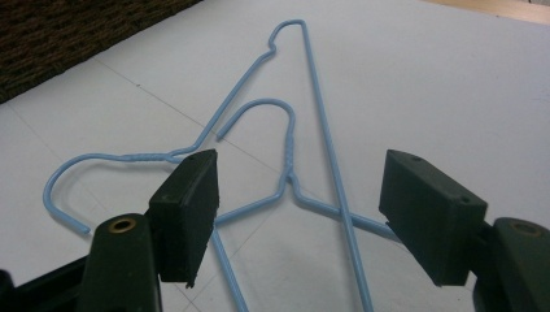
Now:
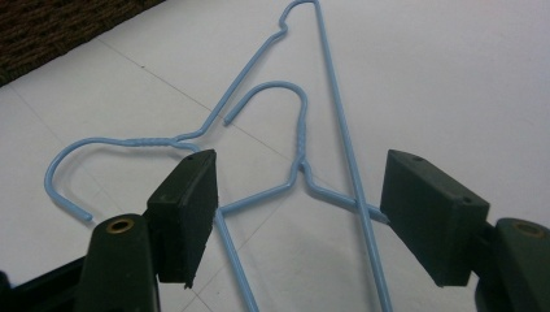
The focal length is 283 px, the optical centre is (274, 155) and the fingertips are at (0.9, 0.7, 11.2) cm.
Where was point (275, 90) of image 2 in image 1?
[264, 107]
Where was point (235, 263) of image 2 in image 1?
[227, 270]
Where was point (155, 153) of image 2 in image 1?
[150, 167]
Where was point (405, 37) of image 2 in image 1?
[385, 56]
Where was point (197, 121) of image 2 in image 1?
[191, 137]
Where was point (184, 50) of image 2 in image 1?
[178, 69]
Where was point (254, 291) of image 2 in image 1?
[246, 297]
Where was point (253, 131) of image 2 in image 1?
[244, 146]
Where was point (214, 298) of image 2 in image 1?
[208, 304]
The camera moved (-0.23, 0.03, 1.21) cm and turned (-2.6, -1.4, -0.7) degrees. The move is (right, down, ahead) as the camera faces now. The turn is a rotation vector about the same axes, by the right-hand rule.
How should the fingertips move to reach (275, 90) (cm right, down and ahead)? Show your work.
In image 1: (264, 107)
Lens distortion: small
With the camera's turn undone = (264, 107) rotated by (2.6, 1.4, 0.7) degrees = (272, 94)
Shift in y = 94 - 90 = 4 px, too small to triangulate
Depth ≈ 22.5 cm
Right of the camera = (x - centre x) × depth / focal length = (275 - 274) × 22.5 / 283 = 0.1 cm
Down from the camera = (y - centre y) × depth / focal length = (90 - 155) × 22.5 / 283 = -5.2 cm
From the fingertips = (right, down, depth) - fingertips = (0.1, -5.2, 22.5) - (0.9, 0.7, 11.2) = (-0.8, -5.9, 11.3) cm
Would closing now pinch that exact spot? no
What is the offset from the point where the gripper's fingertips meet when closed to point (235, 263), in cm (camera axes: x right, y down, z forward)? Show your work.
In image 1: (227, 270)
Lens distortion: small
With the camera's turn undone = (227, 270) rotated by (2.6, 1.4, 0.7) degrees = (234, 254)
Shift in y = 254 - 263 = -9 px, too small to triangulate
Depth ≈ 14.5 cm
Right of the camera = (x - centre x) × depth / focal length = (235 - 274) × 14.5 / 283 = -2.0 cm
Down from the camera = (y - centre y) × depth / focal length = (263 - 155) × 14.5 / 283 = 5.5 cm
From the fingertips = (right, down, depth) - fingertips = (-2.0, 5.5, 14.5) - (0.9, 0.7, 11.2) = (-2.9, 4.8, 3.3) cm
Would closing now pinch that exact spot? no
